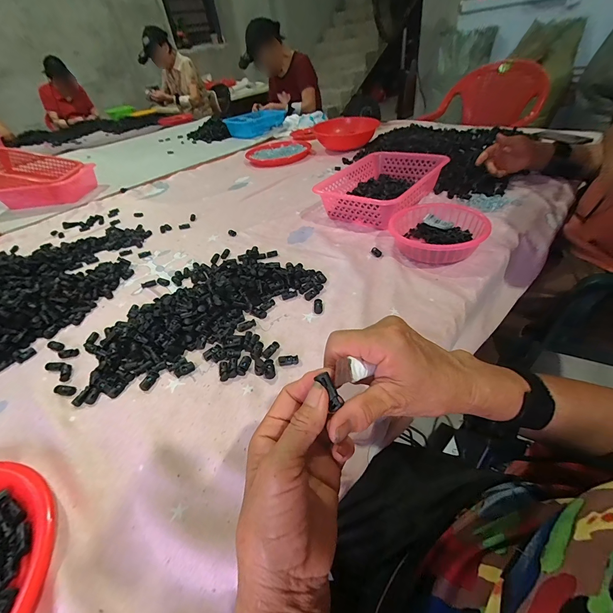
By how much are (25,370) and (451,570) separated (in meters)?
0.591

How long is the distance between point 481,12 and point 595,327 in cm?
192.8

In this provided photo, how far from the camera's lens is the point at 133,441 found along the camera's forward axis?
0.356m

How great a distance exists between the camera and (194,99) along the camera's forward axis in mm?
2072

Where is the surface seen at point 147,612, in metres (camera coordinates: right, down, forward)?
(-0.126, 0.242, 0.243)

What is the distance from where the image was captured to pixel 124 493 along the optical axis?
1.026ft

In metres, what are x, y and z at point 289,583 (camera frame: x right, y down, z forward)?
(-0.010, 0.156, 0.172)

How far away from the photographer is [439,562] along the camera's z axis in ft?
0.790

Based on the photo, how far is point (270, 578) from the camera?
0.169 metres

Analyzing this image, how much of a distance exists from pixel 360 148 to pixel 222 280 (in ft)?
2.607

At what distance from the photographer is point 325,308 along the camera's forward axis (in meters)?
0.492

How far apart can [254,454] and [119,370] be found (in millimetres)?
313

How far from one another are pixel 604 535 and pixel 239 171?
1.139 m

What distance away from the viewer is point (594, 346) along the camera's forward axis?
546 mm

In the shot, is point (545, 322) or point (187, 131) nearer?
point (545, 322)

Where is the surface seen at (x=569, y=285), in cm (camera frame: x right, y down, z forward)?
(46.9, -3.7, 54.7)

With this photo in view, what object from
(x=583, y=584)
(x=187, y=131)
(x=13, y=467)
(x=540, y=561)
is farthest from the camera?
(x=187, y=131)

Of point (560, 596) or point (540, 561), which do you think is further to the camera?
point (540, 561)

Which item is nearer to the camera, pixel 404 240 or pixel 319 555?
pixel 319 555

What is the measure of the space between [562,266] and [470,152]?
0.453 metres

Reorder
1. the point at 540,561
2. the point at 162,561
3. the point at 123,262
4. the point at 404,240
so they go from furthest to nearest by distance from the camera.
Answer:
the point at 123,262 > the point at 404,240 > the point at 162,561 > the point at 540,561

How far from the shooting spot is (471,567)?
226mm

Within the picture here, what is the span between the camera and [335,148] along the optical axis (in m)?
1.072
